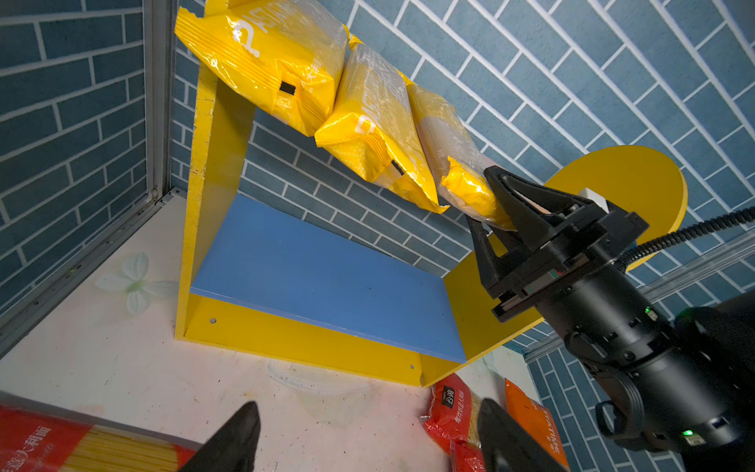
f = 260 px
Q: From the camera's view, which way should the outermost pack at 457,164 not be slid if it is meant to get closer to the yellow PASTATIME spaghetti pack at 271,46 sideways: left or right?
A: Right
Q: Putting the yellow PASTATIME spaghetti pack at 271,46 into the spot the outermost pack at 457,164 currently occupies means moving it which way in the image, right or left?
A: Right
Q: Trimming the picture strip by strip from its top, does the yellow PASTATIME spaghetti pack at 271,46 survive longer than the outermost pack at 457,164?
A: No
Q: Cropping in from just one edge, from which edge, top or bottom, would the yellow PASTATIME spaghetti pack at 271,46 survive longer than the outermost pack at 457,164?
A: Bottom
